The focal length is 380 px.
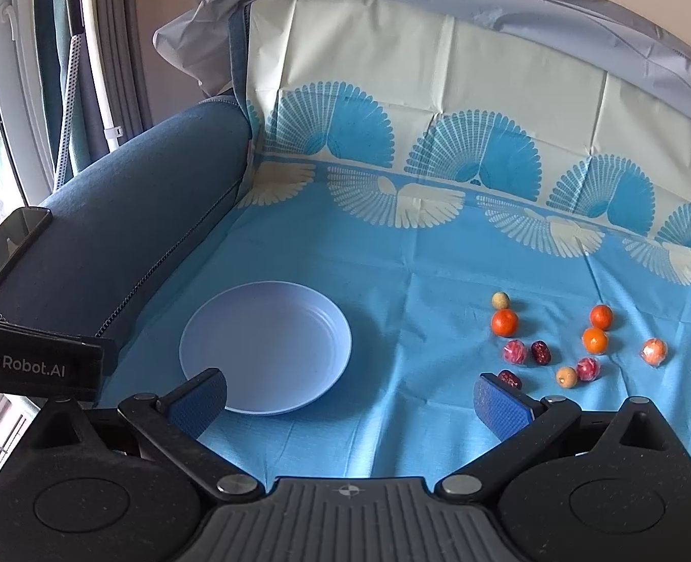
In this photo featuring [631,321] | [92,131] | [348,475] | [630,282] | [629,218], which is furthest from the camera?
[92,131]

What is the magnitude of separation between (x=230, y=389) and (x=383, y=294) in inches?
9.38

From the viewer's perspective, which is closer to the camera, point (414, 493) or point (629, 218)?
point (414, 493)

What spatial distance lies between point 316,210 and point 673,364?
2.114ft

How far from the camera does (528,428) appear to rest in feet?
0.244

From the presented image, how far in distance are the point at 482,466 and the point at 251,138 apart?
751 mm

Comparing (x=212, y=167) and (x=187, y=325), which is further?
(x=212, y=167)

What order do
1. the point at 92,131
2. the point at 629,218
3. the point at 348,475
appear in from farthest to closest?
the point at 92,131 > the point at 629,218 > the point at 348,475

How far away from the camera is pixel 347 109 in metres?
0.670

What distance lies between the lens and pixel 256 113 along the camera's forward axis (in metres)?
0.700

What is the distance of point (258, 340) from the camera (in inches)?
17.21

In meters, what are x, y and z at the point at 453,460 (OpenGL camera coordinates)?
(0.105, -0.175, -0.331)

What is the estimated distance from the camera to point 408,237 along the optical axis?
610 millimetres

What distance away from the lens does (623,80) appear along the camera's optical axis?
0.511 meters

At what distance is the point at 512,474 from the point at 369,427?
0.319m

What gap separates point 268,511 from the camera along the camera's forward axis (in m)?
0.051

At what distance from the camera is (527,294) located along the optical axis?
1.681 feet

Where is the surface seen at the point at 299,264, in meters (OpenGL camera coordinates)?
(-0.067, 0.024, -0.552)

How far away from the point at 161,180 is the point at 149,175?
0.066 feet

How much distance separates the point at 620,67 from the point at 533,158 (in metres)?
0.274

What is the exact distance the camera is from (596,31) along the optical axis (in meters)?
0.475

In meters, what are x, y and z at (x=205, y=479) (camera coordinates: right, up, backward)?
(-0.025, -0.035, -0.058)

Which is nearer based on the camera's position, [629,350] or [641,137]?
[629,350]
